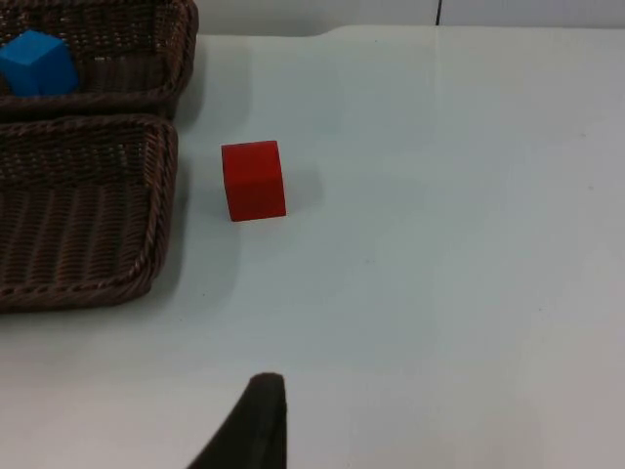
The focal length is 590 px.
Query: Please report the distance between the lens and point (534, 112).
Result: 0.610 m
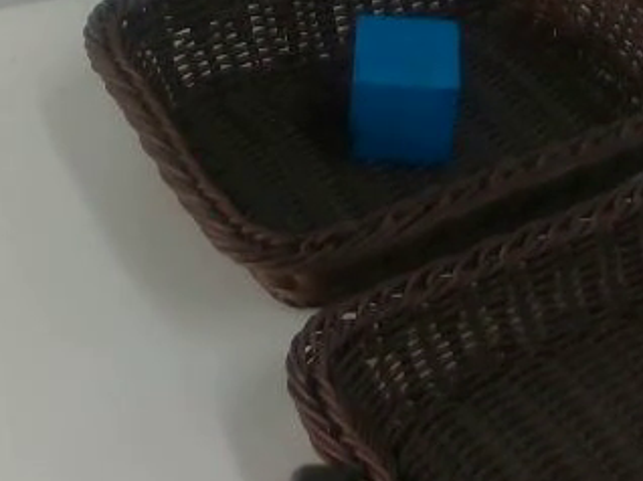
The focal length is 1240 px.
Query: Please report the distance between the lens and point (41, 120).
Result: 0.630 m
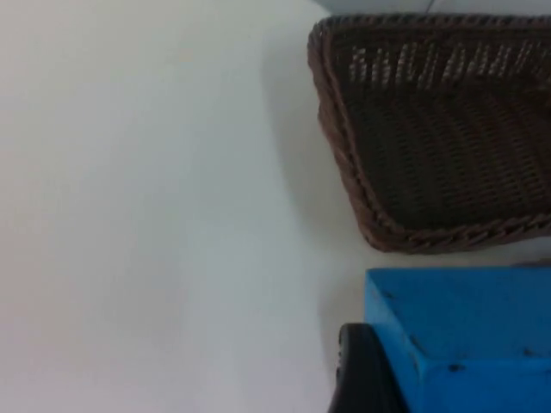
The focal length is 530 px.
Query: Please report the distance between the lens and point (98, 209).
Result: 0.365 m
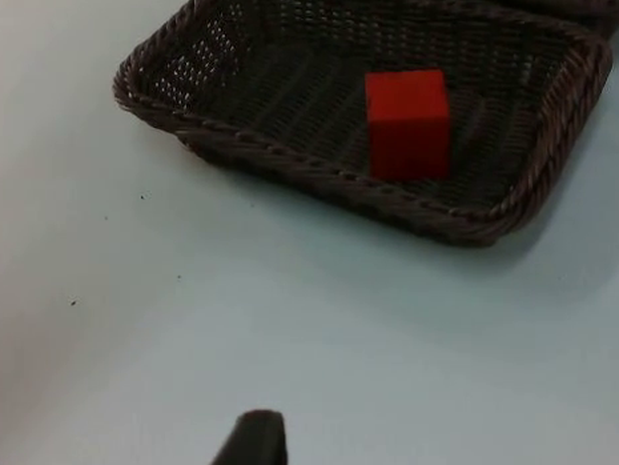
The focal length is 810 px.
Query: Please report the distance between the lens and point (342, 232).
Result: 0.518 m
